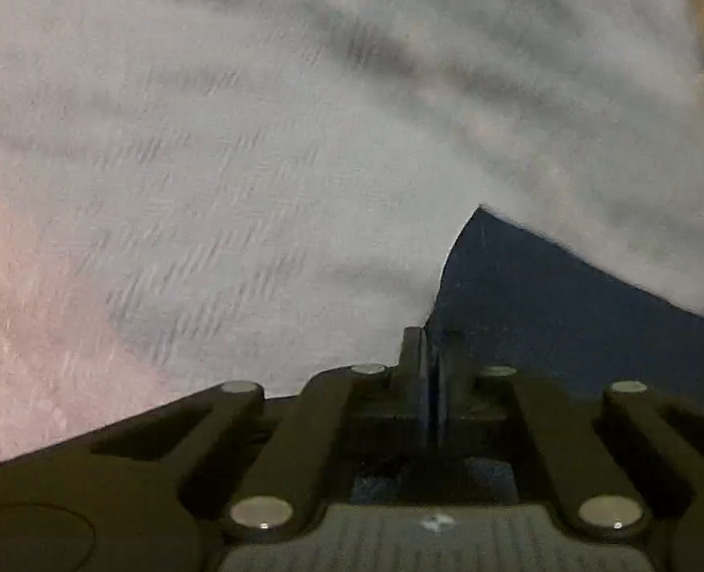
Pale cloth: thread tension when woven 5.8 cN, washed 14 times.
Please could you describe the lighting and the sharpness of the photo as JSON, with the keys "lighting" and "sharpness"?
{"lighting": "dim", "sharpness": "somewhat soft and grainy"}
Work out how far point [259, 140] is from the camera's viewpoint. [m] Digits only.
0.265
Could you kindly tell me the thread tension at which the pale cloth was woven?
5.8 cN
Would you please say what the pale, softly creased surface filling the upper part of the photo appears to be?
It appears to be a light grey or whitish cloth with a pinkish area at the left.
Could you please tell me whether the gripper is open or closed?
Closed, or nearly so
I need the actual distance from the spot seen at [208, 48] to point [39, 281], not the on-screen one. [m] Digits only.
0.156
